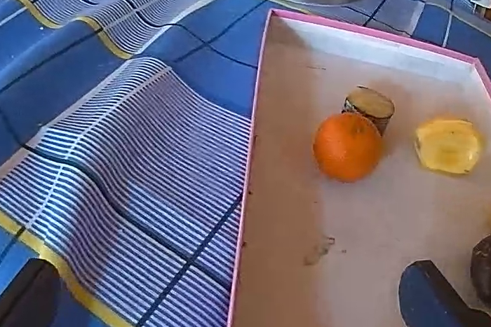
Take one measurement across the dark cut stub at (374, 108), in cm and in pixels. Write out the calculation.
Real span ≈ 3.1 cm
Edges: (349, 93), (390, 117)
Apparent span = √((390 − 349)² + (117 − 93)²) = 48 px
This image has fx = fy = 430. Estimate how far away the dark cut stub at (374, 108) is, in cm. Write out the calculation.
Depth = focal length × real span ÷ apparent span = 430 × 3.1 ÷ 48 = 27.8 cm
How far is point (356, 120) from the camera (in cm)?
23.8
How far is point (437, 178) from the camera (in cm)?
26.4
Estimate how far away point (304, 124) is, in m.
0.283
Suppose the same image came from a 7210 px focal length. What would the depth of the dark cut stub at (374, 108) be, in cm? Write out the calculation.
Depth = focal length × real span ÷ apparent span = 7210 × 3.1 ÷ 48 = 465.6 cm
